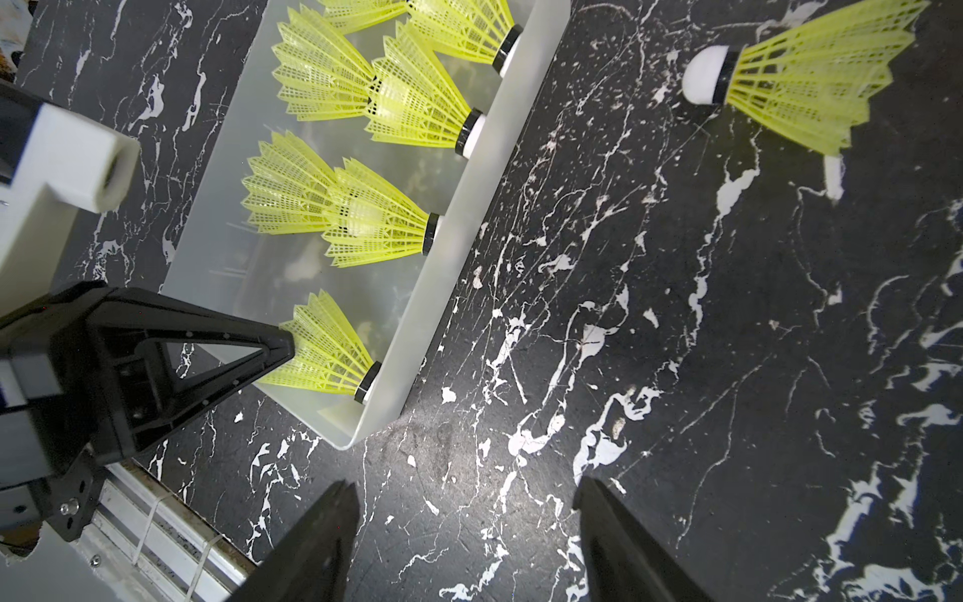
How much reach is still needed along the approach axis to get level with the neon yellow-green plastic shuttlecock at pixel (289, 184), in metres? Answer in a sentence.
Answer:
Looking down the gripper's axis, the fingertips are behind the neon yellow-green plastic shuttlecock at pixel (289, 184) by 0.155m.
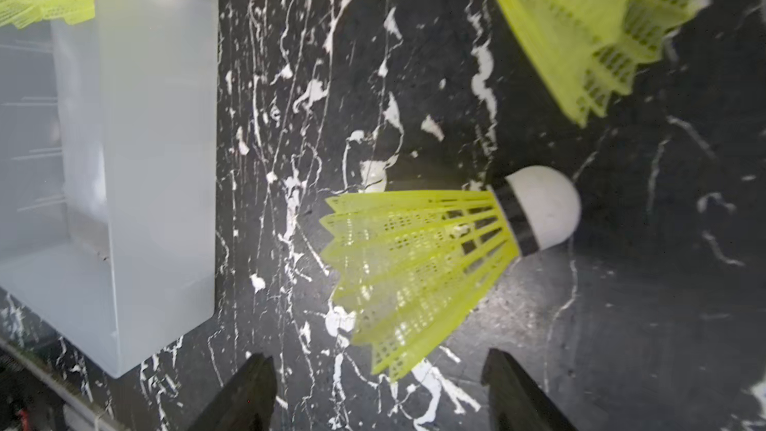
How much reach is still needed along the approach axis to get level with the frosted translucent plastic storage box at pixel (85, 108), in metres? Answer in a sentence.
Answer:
Looking down the gripper's axis, the fingertips are behind the frosted translucent plastic storage box at pixel (85, 108) by 0.180m.
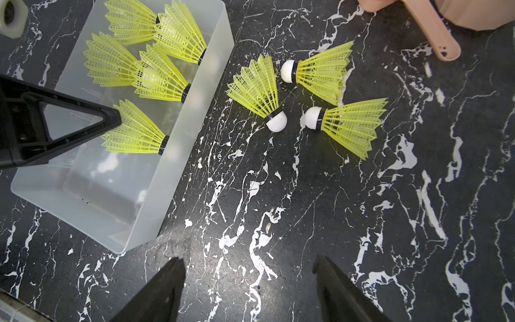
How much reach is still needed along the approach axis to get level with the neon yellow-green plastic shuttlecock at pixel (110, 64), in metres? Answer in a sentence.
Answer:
Looking down the gripper's axis, the fingertips are behind the neon yellow-green plastic shuttlecock at pixel (110, 64) by 0.189m.
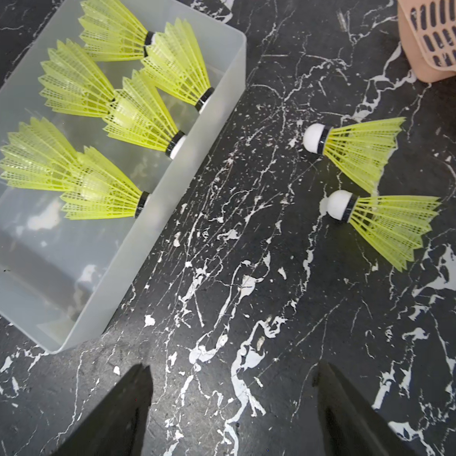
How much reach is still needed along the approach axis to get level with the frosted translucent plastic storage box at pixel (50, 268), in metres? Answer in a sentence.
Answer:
Looking down the gripper's axis, the fingertips are behind the frosted translucent plastic storage box at pixel (50, 268) by 0.150m.
